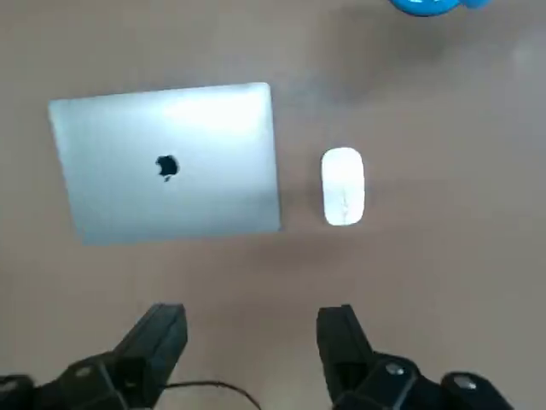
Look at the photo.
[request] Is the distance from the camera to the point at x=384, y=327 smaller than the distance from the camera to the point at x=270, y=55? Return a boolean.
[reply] false
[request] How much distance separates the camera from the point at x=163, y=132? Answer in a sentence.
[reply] The camera is 459 millimeters from the point at x=163, y=132.
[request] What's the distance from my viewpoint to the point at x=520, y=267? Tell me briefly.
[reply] About 513 millimeters.
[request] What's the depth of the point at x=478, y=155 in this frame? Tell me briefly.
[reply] Maybe 475 millimeters.
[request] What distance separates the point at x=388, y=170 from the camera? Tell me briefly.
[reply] 479 millimeters.
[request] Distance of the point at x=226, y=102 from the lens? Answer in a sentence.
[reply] The camera is 452 millimeters from the point at x=226, y=102.
